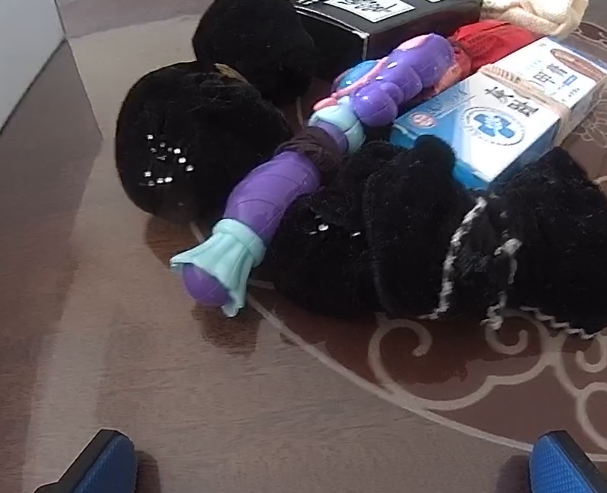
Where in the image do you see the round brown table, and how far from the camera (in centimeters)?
(342, 459), 11.0 centimeters

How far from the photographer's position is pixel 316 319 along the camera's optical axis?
137 millimetres

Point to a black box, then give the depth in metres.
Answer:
[388,8], 0.199 metres

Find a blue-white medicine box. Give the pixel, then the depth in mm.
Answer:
(502, 115), 160 mm

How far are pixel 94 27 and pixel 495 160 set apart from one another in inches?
11.42

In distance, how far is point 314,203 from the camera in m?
0.126

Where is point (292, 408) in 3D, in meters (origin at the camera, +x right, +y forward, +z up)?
(-0.003, 0.120, -0.043)

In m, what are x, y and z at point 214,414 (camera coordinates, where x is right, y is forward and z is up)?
(-0.024, 0.119, -0.044)

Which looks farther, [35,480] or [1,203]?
[1,203]

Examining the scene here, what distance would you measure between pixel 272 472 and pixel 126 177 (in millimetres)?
103

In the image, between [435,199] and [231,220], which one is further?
[231,220]

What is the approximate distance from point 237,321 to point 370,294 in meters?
0.041

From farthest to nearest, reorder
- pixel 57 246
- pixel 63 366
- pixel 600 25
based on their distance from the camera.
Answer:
1. pixel 600 25
2. pixel 57 246
3. pixel 63 366

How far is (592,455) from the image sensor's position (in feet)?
0.343

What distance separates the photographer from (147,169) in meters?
0.144

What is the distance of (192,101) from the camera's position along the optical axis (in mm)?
148

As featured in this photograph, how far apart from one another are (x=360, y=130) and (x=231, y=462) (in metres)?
0.110

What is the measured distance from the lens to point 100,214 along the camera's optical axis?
16.8 centimetres

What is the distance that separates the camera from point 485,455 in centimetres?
10.8

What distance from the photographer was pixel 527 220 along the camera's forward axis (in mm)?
114
